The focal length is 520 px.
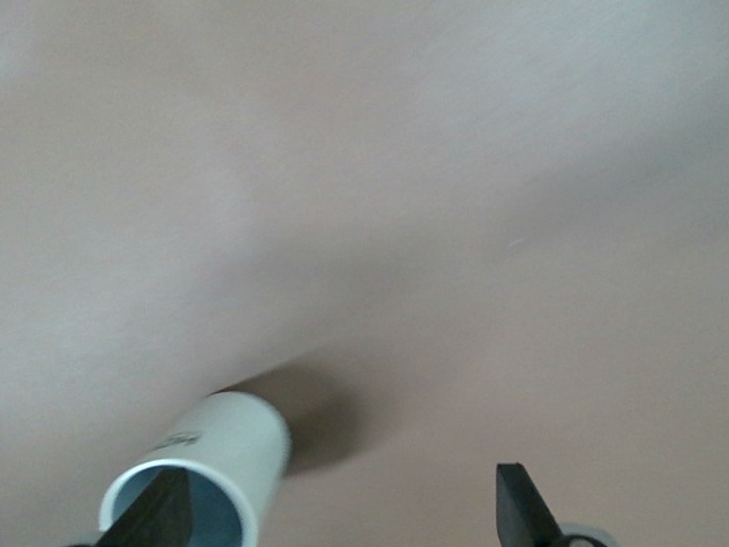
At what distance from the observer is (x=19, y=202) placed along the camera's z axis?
34.5cm

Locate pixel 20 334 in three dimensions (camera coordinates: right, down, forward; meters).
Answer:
(-0.237, 0.042, 0.363)

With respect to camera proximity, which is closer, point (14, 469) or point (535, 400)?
point (535, 400)

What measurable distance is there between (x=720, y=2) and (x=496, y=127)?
136mm

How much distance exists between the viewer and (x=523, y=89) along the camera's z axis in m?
0.30

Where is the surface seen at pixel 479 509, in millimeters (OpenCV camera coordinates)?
(80, 165, 356)

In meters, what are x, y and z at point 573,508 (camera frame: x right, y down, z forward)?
(0.143, 0.162, 0.349)

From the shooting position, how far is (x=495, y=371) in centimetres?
33.5

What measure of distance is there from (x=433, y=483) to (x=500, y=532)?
0.23 metres

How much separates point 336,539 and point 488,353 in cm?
17.7

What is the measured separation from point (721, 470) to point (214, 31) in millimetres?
425

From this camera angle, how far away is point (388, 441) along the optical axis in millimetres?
353

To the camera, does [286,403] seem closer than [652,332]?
No

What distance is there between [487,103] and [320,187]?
0.11 meters

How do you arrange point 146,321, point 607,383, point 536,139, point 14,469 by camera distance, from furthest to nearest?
point 14,469, point 146,321, point 607,383, point 536,139

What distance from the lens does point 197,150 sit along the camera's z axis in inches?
12.88

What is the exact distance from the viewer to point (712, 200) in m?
0.30

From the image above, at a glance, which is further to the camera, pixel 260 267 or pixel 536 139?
pixel 260 267

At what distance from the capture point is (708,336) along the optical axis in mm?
316

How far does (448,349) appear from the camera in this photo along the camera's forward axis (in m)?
0.34

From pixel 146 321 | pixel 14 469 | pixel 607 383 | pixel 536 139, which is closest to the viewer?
pixel 536 139

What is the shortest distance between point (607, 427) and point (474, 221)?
163 millimetres

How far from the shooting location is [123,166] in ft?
1.10
